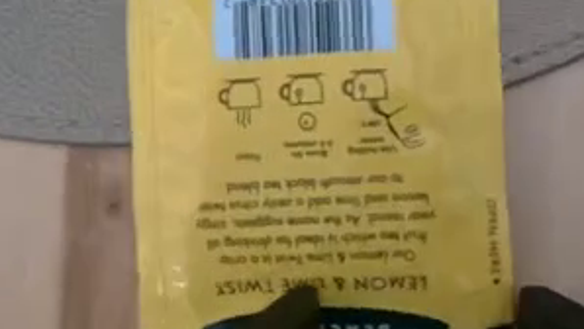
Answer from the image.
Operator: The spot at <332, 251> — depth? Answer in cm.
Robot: Maybe 9.9 cm.
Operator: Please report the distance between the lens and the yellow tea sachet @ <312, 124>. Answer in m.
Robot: Maybe 0.102 m.
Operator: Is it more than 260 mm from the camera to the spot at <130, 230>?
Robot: no
